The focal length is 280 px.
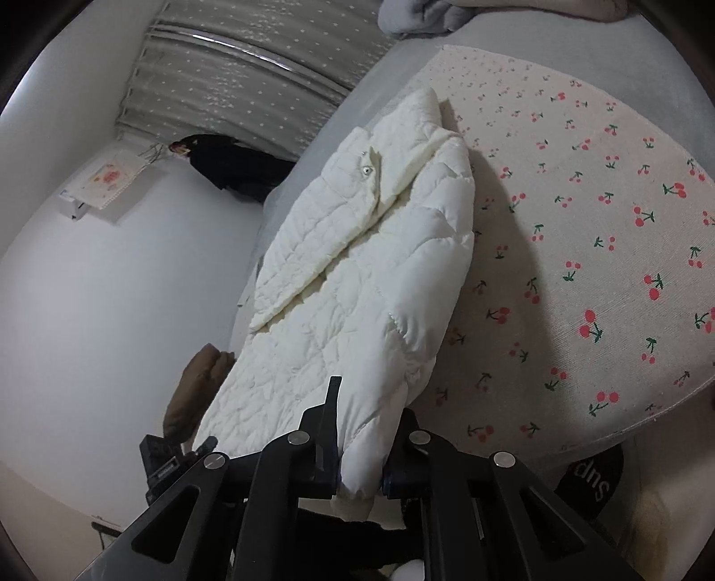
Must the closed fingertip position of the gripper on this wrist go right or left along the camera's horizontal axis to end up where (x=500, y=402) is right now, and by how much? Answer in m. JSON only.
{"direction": "right", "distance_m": 0.076}

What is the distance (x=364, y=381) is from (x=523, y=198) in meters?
0.162

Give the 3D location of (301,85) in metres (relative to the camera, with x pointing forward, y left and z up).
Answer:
(1.506, 0.416, 1.694)

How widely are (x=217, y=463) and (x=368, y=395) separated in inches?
2.02

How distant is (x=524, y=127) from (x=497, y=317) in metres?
0.171

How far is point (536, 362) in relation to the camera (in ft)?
0.388

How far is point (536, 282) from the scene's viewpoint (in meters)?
0.130

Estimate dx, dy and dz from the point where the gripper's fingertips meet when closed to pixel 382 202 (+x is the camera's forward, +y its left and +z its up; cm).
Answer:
(11.0, -2.2, 13.8)

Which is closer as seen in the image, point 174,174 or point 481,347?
point 481,347

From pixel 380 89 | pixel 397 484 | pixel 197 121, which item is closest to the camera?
pixel 397 484

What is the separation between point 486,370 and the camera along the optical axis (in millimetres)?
142

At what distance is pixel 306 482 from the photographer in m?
0.063

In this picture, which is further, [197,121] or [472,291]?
[197,121]

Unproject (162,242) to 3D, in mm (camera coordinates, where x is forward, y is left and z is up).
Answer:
(1448, 1292, 462)

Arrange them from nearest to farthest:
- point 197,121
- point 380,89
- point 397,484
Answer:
point 397,484 → point 380,89 → point 197,121

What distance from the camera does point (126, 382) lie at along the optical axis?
1.036 m

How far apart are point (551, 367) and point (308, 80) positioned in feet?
7.411

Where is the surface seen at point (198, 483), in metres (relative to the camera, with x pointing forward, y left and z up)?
(0.053, 0.042, -0.045)

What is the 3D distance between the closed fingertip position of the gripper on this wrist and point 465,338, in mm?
75

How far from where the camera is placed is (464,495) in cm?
5.2

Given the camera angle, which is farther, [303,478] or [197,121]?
[197,121]

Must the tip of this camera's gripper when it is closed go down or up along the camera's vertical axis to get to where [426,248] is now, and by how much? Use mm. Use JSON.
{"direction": "up", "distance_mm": 62}

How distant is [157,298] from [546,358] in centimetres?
176.3

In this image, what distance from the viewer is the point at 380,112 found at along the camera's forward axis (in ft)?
1.672

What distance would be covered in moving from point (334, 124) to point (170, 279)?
4.271 ft

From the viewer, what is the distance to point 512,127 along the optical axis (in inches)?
6.81

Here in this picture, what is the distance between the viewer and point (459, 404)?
0.149 m
